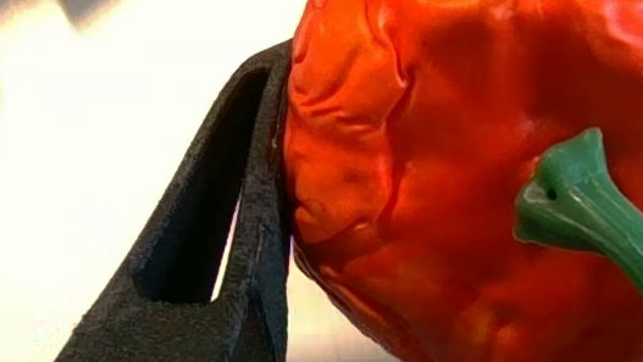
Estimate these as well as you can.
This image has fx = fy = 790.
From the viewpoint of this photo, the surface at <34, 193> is 45.5 cm away.
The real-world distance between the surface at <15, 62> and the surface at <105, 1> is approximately 6.3 cm.
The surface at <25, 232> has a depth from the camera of 44.8 cm.
